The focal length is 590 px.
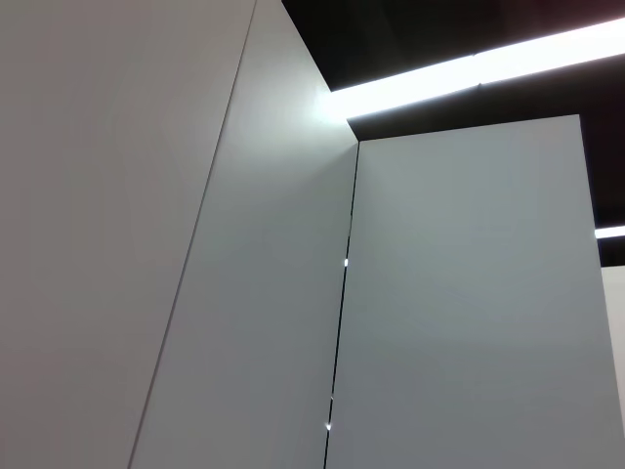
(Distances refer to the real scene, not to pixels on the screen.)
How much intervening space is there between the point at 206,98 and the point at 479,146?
0.61 metres

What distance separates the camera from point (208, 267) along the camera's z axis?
67.7cm

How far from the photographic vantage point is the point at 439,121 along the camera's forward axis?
10.907 ft

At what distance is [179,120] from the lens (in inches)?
25.49

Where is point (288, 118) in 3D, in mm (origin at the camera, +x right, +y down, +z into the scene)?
(-26, -180, 902)

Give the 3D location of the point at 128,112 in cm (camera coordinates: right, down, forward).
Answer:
(-17.1, -12.0, 57.7)

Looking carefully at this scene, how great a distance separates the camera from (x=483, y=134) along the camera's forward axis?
1.12 m

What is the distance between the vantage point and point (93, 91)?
1.762 ft

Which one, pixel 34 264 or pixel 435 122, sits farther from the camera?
pixel 435 122

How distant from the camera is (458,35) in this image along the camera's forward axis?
2.77m

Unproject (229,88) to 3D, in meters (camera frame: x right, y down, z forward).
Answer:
(-0.095, -0.187, 0.749)

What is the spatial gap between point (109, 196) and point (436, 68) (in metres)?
2.36

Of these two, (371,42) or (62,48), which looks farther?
(371,42)

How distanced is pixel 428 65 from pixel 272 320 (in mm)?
2184

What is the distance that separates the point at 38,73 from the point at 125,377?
10.70 inches

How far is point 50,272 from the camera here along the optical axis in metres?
0.48

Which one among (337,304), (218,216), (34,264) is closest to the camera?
(34,264)

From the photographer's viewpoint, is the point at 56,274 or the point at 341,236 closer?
the point at 56,274

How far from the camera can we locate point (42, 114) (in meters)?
0.49

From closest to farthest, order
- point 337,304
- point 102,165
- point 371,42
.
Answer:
1. point 102,165
2. point 337,304
3. point 371,42

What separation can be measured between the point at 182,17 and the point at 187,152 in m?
0.15

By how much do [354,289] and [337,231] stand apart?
113 mm

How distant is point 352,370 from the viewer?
100.5cm
